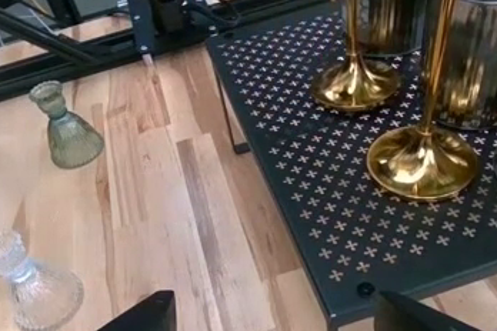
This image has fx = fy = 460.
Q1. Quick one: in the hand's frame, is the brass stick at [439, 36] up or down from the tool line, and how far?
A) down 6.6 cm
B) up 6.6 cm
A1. B

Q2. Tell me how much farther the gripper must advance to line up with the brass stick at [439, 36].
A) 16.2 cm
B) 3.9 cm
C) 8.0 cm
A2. A

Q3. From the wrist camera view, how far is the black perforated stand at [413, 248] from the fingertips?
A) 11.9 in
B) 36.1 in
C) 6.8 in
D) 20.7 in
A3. C

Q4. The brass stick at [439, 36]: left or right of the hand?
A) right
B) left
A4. A

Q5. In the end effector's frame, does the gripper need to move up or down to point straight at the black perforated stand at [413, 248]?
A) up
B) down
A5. B

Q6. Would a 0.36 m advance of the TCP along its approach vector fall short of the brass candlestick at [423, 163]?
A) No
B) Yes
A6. A

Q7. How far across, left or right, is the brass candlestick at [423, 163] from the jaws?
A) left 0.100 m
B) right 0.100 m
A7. B

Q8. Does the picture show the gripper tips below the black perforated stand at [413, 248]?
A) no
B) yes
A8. B

